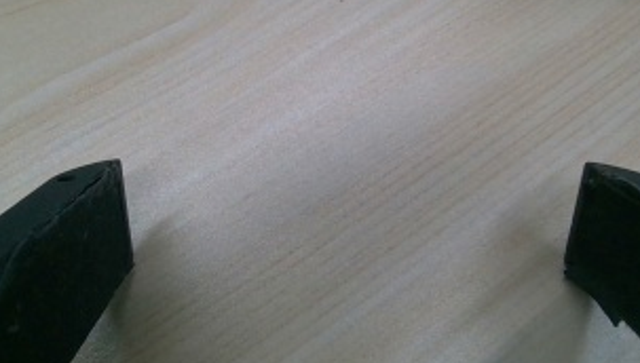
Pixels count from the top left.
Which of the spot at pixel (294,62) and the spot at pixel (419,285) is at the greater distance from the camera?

the spot at pixel (294,62)

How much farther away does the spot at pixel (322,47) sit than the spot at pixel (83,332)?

1.9 inches

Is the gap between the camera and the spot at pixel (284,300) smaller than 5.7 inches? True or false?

true

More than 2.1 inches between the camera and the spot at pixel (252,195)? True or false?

true

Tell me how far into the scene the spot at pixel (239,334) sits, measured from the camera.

3.8 inches

